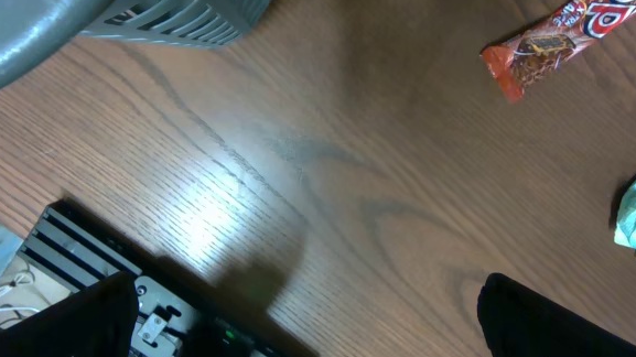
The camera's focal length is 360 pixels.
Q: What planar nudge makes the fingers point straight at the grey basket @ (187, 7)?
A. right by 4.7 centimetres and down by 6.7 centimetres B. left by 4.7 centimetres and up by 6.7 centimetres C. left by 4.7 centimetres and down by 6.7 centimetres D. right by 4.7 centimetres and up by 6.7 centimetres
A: B
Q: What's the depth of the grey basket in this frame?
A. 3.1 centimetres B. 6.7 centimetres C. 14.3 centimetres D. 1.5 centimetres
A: C
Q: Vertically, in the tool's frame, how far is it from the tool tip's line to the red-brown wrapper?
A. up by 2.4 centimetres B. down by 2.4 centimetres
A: A
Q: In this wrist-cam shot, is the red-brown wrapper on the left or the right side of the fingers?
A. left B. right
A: B
